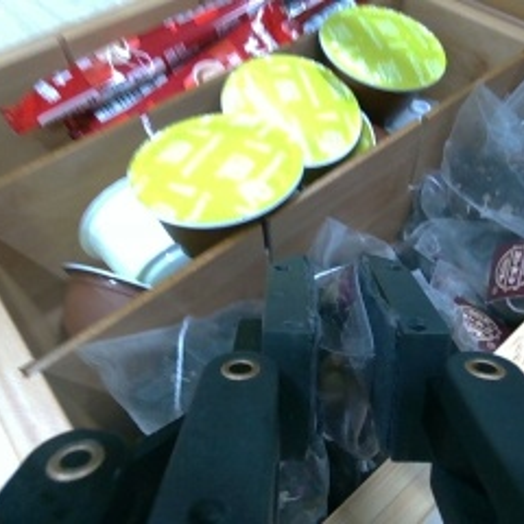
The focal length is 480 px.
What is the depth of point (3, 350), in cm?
11.4
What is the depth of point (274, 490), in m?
0.053
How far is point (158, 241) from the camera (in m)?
0.163
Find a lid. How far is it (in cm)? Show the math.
Location: (217, 169)
Edges: (129, 171), (302, 171)
Span in pixels = 302 - 129 = 173 px
Actual span ≈ 5.2 cm
Distance = focal length × actual span / span in pixels = 480 × 5.2 / 173 = 14.4 cm
